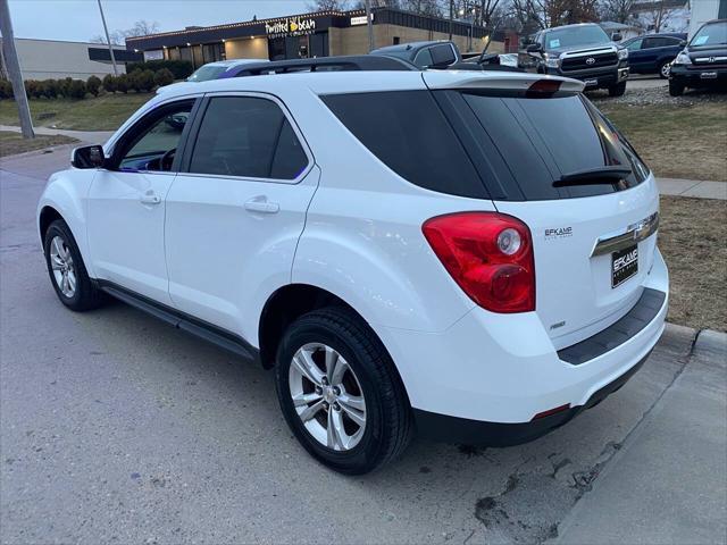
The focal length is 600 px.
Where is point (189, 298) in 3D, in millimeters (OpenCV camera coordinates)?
(-1016, 149, 3477)

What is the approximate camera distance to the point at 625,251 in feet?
8.80

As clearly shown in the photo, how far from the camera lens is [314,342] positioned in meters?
2.76

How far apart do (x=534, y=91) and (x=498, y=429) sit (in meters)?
1.52

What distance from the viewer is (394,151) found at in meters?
2.50

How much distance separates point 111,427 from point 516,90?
107 inches

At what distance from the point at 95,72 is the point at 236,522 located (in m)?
80.5

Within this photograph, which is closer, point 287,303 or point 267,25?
point 287,303

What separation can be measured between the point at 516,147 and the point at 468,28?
181 ft

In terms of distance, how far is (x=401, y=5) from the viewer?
229 ft

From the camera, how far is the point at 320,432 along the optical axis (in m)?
2.92

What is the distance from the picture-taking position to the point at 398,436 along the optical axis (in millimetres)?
2555

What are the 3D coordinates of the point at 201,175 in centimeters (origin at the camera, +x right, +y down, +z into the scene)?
(-91, -55, 335)

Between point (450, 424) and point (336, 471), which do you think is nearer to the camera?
point (450, 424)

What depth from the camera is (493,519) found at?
2578mm

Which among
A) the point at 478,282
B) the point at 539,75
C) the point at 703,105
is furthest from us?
the point at 703,105

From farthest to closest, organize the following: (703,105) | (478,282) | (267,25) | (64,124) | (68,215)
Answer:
(267,25) → (64,124) → (703,105) → (68,215) → (478,282)

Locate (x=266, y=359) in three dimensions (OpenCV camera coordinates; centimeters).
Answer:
(-51, 46, 315)

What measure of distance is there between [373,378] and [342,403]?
13.1 inches

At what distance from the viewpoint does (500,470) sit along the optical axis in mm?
2910

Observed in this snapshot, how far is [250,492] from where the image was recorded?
275 cm

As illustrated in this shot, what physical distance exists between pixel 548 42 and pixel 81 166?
48.3 feet
